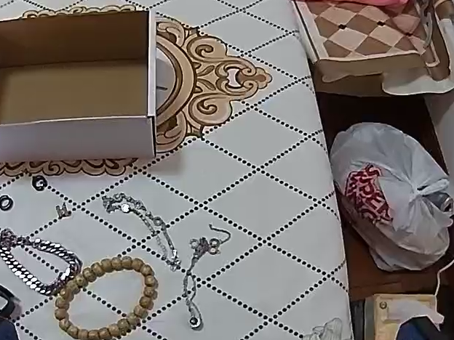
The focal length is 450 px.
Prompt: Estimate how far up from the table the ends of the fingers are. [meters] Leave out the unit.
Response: 0.231

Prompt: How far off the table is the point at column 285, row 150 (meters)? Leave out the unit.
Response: 0.000

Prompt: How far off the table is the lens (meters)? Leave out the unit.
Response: 0.364

